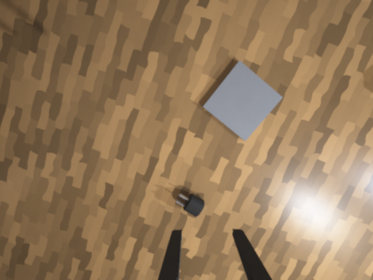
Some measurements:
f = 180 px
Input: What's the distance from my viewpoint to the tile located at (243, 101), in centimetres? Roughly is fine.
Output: Maybe 29cm.
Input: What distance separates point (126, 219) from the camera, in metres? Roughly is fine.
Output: Approximately 0.34m.
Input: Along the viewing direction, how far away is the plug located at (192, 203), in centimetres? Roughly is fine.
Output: Estimated at 30cm.
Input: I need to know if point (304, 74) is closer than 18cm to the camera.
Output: no
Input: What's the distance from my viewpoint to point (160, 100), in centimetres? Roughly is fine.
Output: It's about 30cm away.
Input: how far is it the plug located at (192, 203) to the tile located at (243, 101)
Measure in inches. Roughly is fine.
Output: Best guess: 7in.
